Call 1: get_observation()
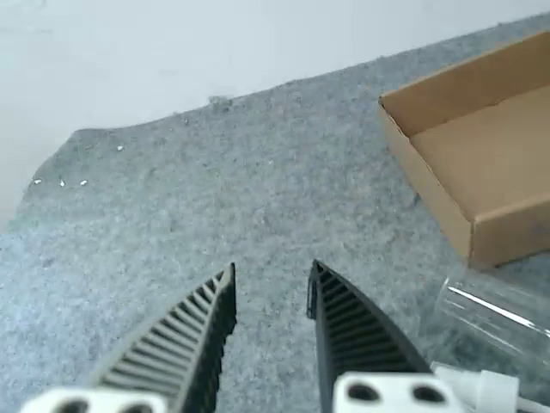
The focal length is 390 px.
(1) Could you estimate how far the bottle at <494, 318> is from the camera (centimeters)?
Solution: 22.5 cm.
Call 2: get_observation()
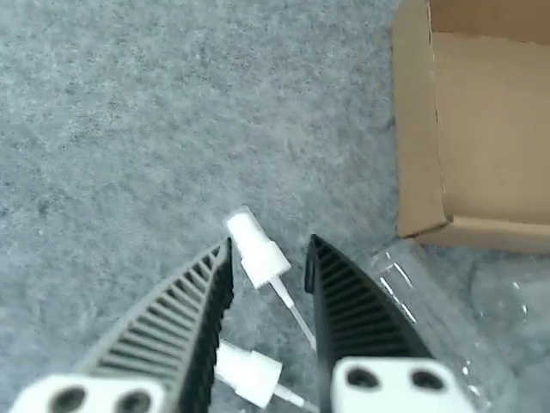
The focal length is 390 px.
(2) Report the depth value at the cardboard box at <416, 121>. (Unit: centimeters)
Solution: Close to 21.2 cm.
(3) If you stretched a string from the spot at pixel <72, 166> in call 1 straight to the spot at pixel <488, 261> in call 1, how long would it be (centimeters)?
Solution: roughly 56.8 cm
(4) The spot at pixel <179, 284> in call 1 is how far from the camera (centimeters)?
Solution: The spot at pixel <179, 284> in call 1 sits about 36.5 cm away.
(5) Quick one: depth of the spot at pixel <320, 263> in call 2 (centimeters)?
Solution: I'd estimate 12.6 cm.
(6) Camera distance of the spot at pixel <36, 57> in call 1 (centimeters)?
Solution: Roughly 59.7 cm from the viewpoint.
